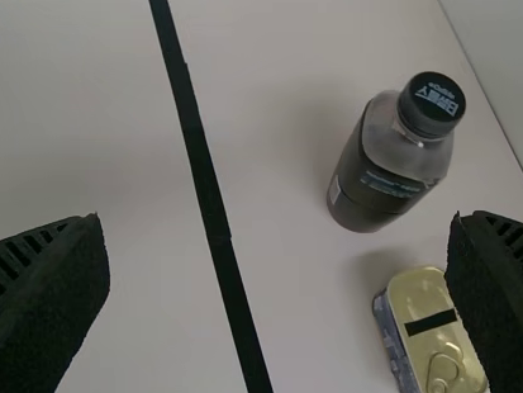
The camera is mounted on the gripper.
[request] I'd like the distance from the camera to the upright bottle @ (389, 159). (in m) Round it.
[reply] About 0.33 m
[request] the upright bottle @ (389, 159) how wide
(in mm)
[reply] About 70 mm
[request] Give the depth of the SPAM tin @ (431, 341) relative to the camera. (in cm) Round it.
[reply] About 36 cm
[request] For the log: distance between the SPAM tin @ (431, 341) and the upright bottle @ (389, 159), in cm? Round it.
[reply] About 14 cm
